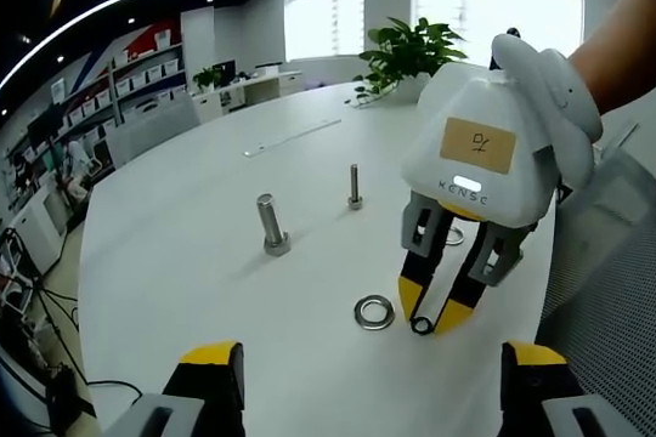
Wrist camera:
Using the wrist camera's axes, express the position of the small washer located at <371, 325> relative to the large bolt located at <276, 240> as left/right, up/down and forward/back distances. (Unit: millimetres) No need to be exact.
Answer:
Right by 102 mm, down by 72 mm, back by 59 mm.
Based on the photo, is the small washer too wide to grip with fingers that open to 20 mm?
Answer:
Yep.
